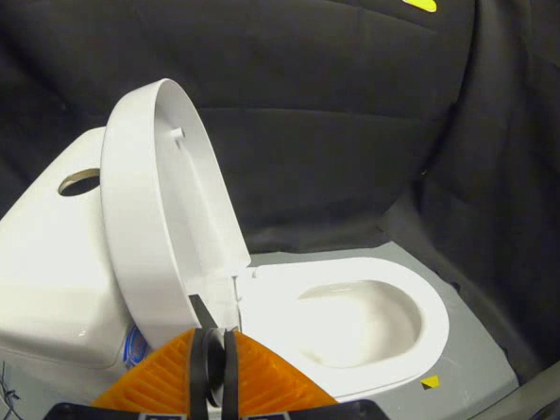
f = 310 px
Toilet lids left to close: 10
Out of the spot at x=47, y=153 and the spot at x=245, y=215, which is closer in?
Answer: spot at x=47, y=153
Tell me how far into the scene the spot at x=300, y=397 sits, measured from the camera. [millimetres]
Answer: 86
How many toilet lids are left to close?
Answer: 10 toilet lids
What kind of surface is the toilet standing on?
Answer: A flat grey surface
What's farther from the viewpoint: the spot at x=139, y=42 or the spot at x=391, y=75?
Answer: spot at x=391, y=75
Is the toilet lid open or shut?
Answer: Open
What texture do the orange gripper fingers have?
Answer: Ridged, with raised lines
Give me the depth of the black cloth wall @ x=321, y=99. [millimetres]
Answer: 852
